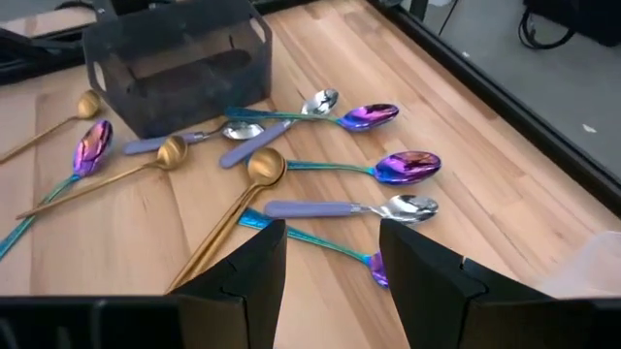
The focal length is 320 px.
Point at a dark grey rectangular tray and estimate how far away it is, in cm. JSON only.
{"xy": [179, 68], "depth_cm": 44.1}
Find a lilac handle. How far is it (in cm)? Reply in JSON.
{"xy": [349, 207], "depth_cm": 31.7}
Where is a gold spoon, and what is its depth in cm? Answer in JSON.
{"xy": [228, 218], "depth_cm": 31.7}
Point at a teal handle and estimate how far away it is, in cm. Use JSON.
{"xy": [315, 243], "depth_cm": 30.0}
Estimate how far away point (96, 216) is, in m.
0.320
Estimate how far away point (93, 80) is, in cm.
33.7
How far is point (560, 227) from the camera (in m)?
0.308
